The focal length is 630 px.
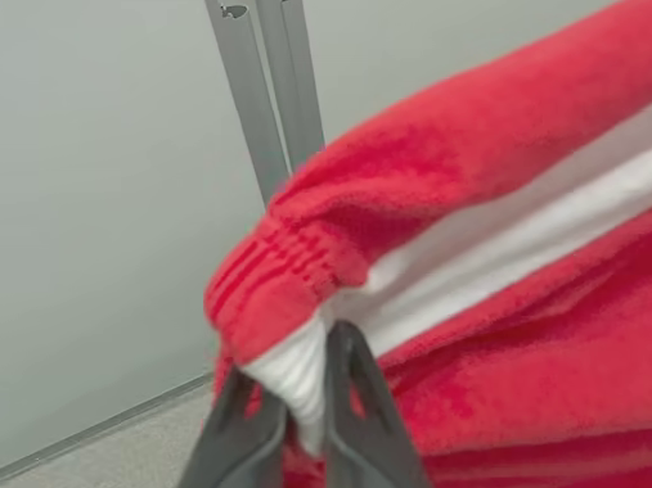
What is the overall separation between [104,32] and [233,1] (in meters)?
0.10

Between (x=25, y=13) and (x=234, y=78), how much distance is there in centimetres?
16.7

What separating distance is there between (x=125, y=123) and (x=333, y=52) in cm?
18.8

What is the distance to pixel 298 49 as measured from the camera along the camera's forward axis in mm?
548

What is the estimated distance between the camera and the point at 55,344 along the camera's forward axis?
620 mm

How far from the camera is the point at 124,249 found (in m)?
0.59

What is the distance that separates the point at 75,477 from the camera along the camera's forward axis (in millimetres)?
352

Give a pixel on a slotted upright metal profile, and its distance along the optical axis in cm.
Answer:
(250,18), 51.5 cm

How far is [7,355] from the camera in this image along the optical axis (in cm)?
60.3

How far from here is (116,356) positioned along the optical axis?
2.167ft

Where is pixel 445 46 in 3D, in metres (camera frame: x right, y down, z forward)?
(0.108, -0.179, 0.603)

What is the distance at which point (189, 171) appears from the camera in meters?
0.57

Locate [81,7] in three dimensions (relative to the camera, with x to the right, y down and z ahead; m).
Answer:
(-0.176, -0.171, 0.457)

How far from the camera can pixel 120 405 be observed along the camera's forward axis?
2.304 ft

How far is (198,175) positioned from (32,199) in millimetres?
144
